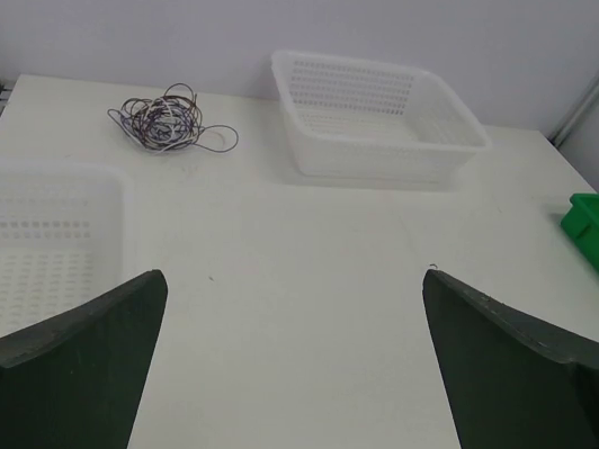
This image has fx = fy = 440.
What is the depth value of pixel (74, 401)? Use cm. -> It's roughly 8.8 centimetres from the lens.
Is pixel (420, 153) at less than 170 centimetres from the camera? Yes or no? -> Yes
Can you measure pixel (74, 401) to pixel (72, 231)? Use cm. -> Approximately 47.5 centimetres.
